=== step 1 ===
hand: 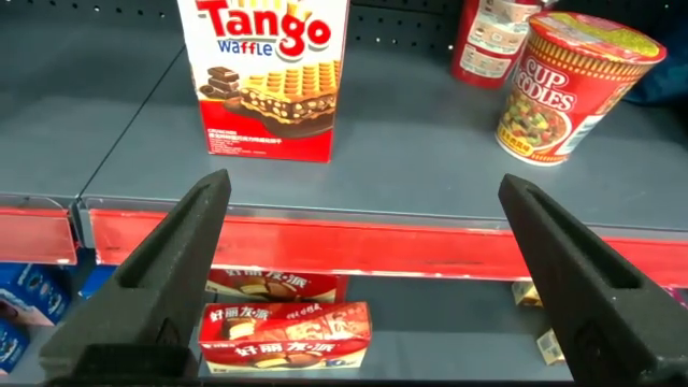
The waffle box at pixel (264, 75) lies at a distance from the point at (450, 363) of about 636 mm.
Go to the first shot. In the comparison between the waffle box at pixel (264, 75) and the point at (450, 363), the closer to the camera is the waffle box at pixel (264, 75).
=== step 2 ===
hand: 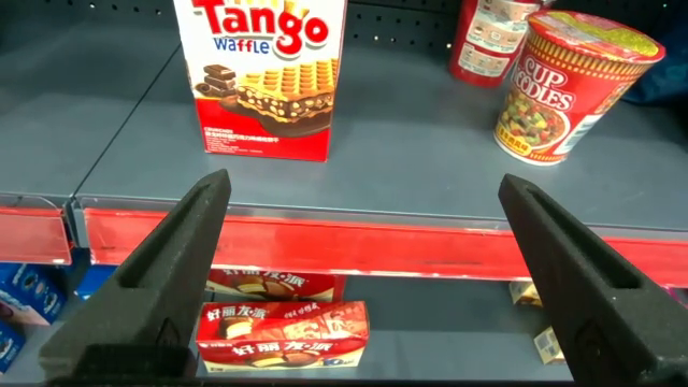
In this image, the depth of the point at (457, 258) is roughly 274 mm.
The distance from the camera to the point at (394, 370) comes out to 641 mm.
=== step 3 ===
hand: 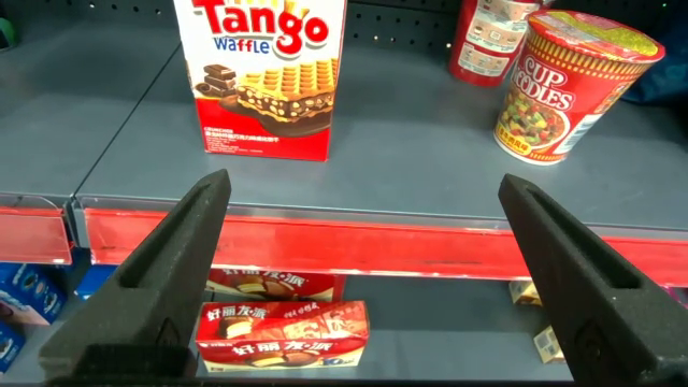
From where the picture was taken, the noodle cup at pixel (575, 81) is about 263 mm away.
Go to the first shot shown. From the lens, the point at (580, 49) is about 248 mm away.
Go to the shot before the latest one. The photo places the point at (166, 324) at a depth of 74 mm.
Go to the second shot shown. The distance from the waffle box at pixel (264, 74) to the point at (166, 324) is 205 mm.
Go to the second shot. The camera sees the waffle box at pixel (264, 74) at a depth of 246 mm.
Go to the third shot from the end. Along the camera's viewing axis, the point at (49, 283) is 573 mm out.
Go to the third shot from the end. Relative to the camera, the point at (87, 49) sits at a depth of 393 mm.
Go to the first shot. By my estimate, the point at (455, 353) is 674 mm from the camera.
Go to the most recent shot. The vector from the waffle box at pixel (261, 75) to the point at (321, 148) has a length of 73 mm.
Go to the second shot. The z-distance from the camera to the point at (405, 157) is 314 mm.
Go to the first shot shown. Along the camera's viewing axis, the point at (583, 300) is 80 mm out.
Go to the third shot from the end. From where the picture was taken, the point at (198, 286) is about 93 mm away.
